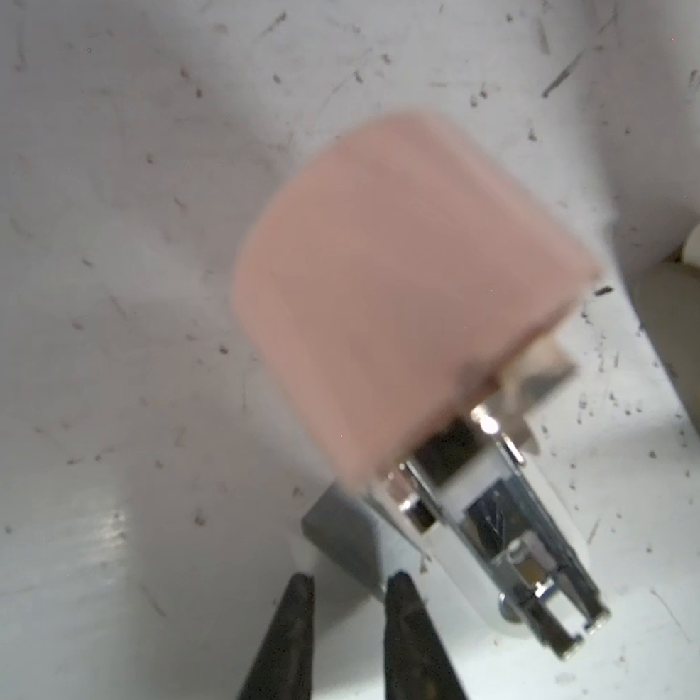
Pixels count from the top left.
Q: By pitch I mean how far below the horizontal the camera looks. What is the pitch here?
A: ~74 degrees
